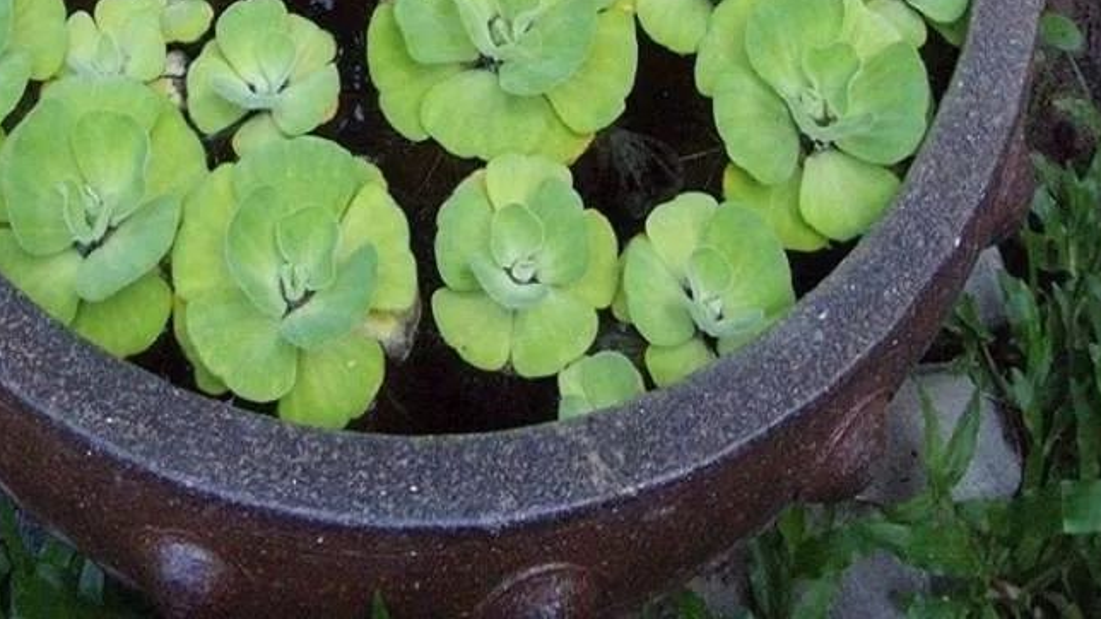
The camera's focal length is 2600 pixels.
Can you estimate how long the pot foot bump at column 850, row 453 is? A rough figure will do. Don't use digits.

Five centimetres.

